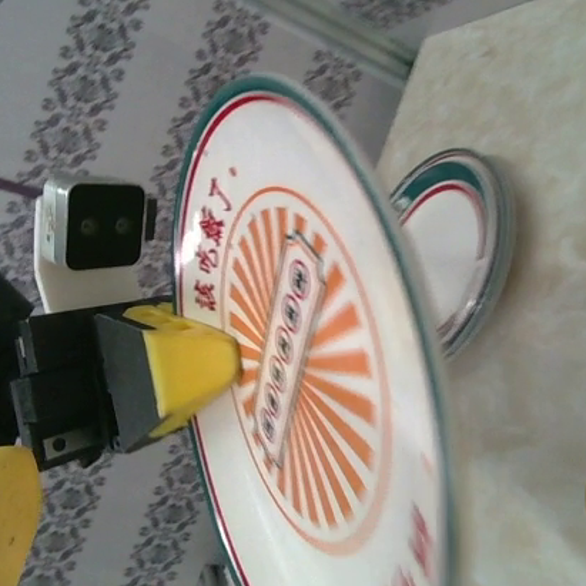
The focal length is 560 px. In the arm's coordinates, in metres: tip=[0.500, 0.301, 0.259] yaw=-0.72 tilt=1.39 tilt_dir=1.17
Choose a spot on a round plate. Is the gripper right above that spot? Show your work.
Round plate: pixel (455, 206)
Where the gripper would land: (436, 501)
Error right in the picture ≈ -0.131 m (measured in the arm's xy plane; from this camera angle, the point appears right of the landing spot)
Error up in the picture ≈ 0.322 m
Picture right, in the arm's axes = (cos(yaw), sin(yaw)) = (cos(-0.72), sin(-0.72)) = (0.752, -0.659)
Picture up, in the arm's axes = (-sin(yaw), cos(yaw)) = (0.659, 0.752)
Move = error right × picture right + error up × picture up = -0.131 × (0.752, -0.659) + 0.322 × (0.659, 0.752) = (0.114, 0.328) m
Target = tip + move = (0.500, 0.301) + (0.114, 0.328) = (0.614, 0.629) m
Length of the move = √(0.114² + 0.328²) = 0.347 m
Lined up (within 0.02 m)? 0.347 ≥ 0.02, so no
